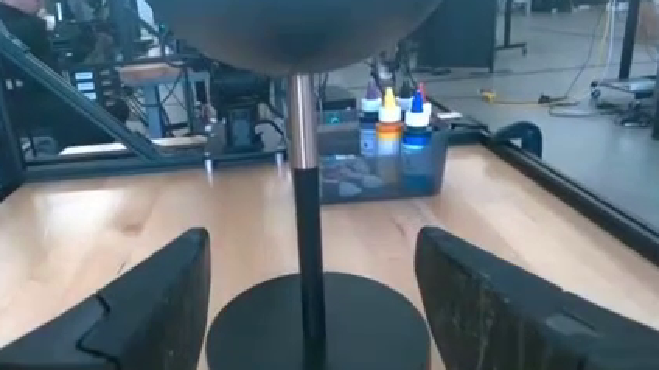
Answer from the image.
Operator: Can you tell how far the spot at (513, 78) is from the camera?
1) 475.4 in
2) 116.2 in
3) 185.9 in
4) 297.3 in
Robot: 3) 185.9 in
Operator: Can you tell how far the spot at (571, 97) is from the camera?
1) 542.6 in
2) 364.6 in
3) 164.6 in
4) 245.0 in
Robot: 3) 164.6 in
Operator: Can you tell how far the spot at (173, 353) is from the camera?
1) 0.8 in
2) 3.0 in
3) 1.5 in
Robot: 2) 3.0 in
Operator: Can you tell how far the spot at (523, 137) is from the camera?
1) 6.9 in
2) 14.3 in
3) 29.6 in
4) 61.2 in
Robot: 3) 29.6 in
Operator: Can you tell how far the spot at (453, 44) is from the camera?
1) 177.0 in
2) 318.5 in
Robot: 1) 177.0 in
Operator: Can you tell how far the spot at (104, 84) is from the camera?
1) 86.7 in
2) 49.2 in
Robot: 1) 86.7 in
